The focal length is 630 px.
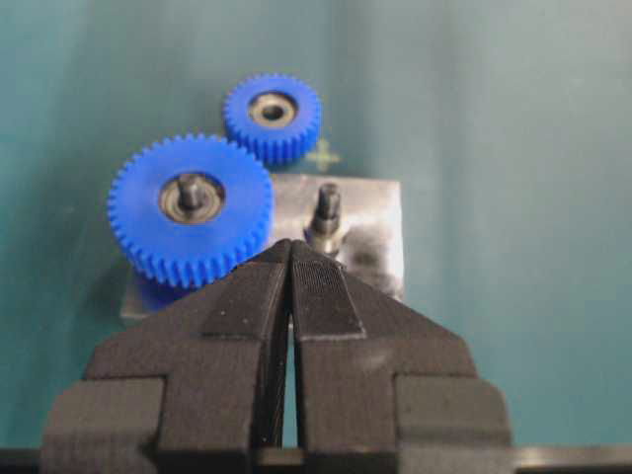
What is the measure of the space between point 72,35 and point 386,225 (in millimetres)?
275

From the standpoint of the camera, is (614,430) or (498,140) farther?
(498,140)

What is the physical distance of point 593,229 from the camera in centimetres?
36.8

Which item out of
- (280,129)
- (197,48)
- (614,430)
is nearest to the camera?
(614,430)

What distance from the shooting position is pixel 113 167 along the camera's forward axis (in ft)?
1.262

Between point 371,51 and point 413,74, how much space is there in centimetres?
3.5

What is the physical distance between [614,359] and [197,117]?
0.927ft

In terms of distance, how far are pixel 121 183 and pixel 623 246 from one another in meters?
0.281

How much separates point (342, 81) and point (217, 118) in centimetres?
8.9

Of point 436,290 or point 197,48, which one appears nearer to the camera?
point 436,290

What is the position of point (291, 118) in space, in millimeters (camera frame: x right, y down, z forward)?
(-8, -68, 377)

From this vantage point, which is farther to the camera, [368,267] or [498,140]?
[498,140]

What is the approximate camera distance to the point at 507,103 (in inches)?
16.66

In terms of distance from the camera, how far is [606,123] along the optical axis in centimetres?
41.5

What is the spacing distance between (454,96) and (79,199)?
252 mm

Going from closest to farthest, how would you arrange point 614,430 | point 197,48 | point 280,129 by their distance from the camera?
point 614,430 < point 280,129 < point 197,48

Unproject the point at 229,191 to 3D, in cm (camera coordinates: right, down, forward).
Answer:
(-3.5, -2.0, 29.6)

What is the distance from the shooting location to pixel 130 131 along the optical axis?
0.400 meters

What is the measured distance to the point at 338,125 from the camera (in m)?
0.406

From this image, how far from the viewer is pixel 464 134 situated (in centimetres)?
40.6

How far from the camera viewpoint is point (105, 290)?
0.339m

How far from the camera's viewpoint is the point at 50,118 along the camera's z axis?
406 millimetres

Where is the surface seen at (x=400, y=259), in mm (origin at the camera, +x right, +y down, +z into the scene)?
(50, 14, 330)
